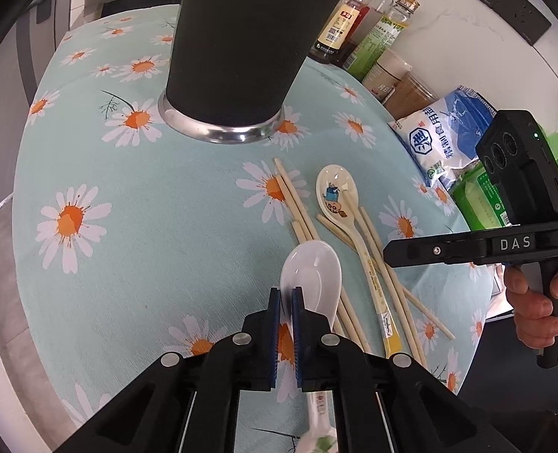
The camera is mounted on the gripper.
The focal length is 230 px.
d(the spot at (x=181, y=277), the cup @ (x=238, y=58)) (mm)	134
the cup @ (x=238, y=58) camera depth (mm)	113
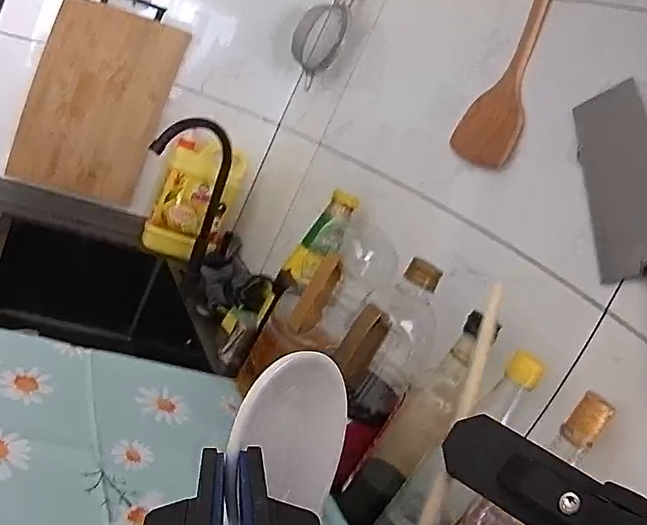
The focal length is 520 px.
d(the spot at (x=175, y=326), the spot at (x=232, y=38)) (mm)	568
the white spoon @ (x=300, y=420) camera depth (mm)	135
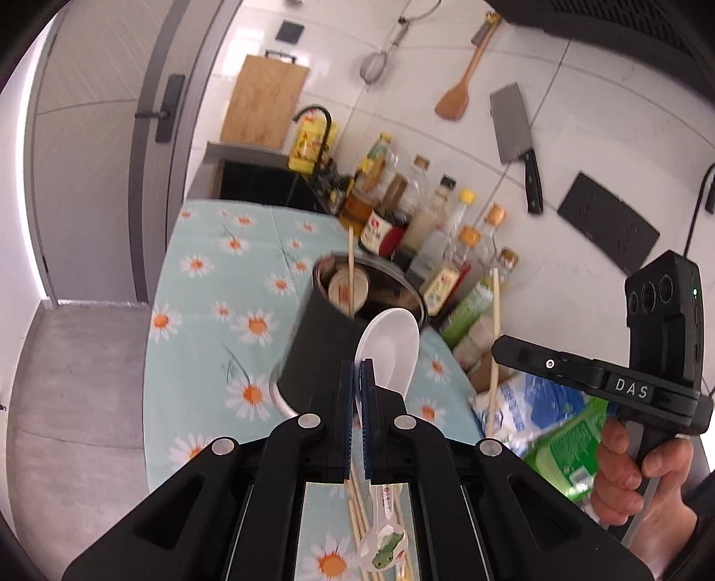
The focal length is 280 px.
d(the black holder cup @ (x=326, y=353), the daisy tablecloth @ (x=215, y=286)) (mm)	260
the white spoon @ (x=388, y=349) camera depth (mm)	149
